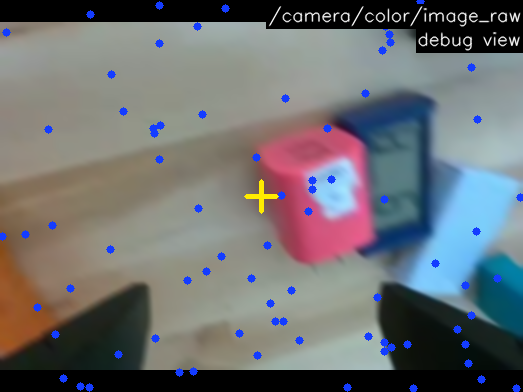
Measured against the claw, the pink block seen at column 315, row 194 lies right.
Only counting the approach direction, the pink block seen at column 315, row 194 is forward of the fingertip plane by 40 mm.
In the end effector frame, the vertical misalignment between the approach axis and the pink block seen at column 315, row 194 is 16 mm up.
